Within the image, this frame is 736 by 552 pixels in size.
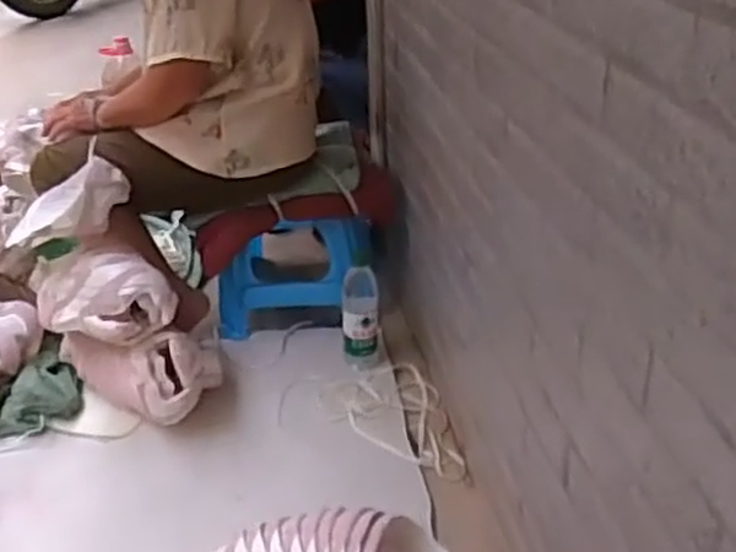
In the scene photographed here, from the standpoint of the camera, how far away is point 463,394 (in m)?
1.334

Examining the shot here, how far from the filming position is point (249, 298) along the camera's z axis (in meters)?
1.674

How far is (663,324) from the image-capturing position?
65.2 centimetres

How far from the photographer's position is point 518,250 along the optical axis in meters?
0.995

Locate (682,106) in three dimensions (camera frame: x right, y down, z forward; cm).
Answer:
(21.3, -11.6, 58.1)

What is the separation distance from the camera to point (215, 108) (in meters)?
1.431

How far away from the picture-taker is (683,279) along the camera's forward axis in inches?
23.98

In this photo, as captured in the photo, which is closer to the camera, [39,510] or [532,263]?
[532,263]

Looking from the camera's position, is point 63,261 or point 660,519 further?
point 63,261

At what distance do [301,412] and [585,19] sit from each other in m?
0.925

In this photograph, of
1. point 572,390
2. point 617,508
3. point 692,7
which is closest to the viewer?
point 692,7

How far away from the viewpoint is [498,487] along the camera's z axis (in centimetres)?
118.5

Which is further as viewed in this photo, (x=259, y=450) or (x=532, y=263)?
(x=259, y=450)

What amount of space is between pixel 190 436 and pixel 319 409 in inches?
8.74

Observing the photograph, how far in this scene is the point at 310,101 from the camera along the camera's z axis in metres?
1.541

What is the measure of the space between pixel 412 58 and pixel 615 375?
2.777 feet

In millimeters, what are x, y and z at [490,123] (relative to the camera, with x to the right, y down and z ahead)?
(149, -188, 1043)

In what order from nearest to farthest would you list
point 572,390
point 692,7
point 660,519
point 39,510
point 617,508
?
point 692,7, point 660,519, point 617,508, point 572,390, point 39,510

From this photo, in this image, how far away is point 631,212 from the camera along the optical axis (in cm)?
68.0

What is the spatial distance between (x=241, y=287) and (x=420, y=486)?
557mm

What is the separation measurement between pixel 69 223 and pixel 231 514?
1.718ft

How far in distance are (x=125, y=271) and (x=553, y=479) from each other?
76.0 cm

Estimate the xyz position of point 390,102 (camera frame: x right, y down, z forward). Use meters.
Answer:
(0.045, -0.350, 1.703)
